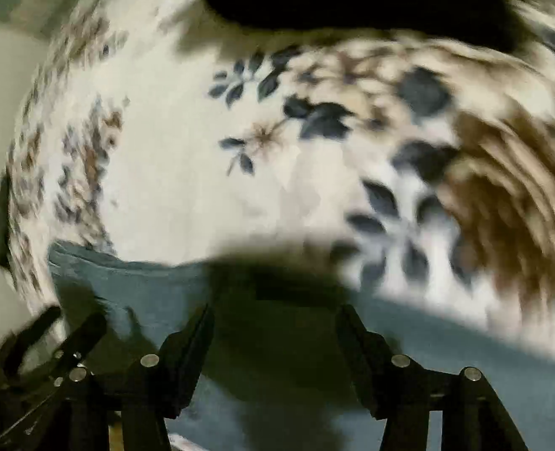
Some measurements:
<question>Work out how far point column 190, row 199 is from the camera's viewpoint.</question>
<answer>Around 23.5 cm.</answer>
<question>Camera-to-point column 89, row 58 range?</question>
<answer>I'd estimate 35.9 cm.</answer>
<question>Which has the larger distance to the camera, point column 412, row 118 or point column 258, row 111?</question>
<answer>Point column 258, row 111 sits farther back.</answer>
<question>Find the distance between point column 235, row 163 and the camera.</question>
<answer>It's roughly 21.9 cm from the lens.</answer>
<question>Let me check the distance from point column 58, row 272 to point column 321, row 173.</question>
<answer>45.9 cm or so.</answer>
<question>How far from the camera would you say point column 321, row 173 is?</question>
<answer>It's 19.4 cm away.</answer>
<question>What's the straight distance from point column 235, row 163 over to point column 258, row 111?</question>
<answer>Somewhere around 5.1 cm.</answer>
